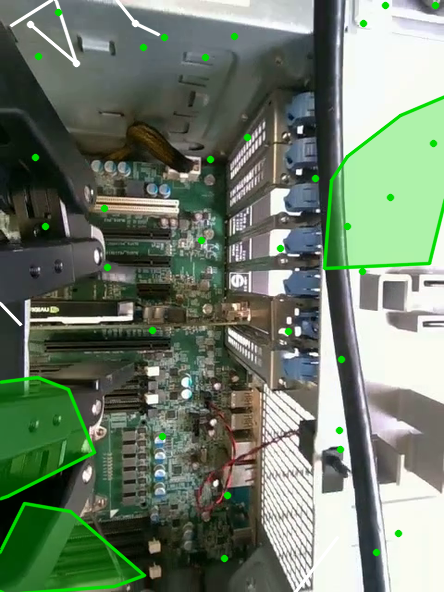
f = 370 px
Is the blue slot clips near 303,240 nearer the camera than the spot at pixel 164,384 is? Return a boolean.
true

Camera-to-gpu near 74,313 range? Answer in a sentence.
The gpu near 74,313 has a depth from the camera of 0.199 m.

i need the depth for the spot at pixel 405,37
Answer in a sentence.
The camera is separated from the spot at pixel 405,37 by 0.322 m.

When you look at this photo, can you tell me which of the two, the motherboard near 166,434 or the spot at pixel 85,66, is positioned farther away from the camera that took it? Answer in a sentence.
Of the motherboard near 166,434 and the spot at pixel 85,66, the camera is farther from the motherboard near 166,434.

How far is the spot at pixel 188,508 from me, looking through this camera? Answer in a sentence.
In camera coordinates, the spot at pixel 188,508 has a depth of 0.292 m.

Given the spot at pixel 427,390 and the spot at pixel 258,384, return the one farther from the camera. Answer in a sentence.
When the spot at pixel 427,390 and the spot at pixel 258,384 are compared by camera distance, the farther is the spot at pixel 427,390.

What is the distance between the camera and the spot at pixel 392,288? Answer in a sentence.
In camera coordinates, the spot at pixel 392,288 has a depth of 0.306 m.

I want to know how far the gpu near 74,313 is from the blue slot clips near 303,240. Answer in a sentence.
Between the gpu near 74,313 and the blue slot clips near 303,240, the distance is 0.127 m.

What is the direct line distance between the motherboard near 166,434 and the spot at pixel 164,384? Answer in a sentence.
The distance from the motherboard near 166,434 to the spot at pixel 164,384 is 0.041 m.

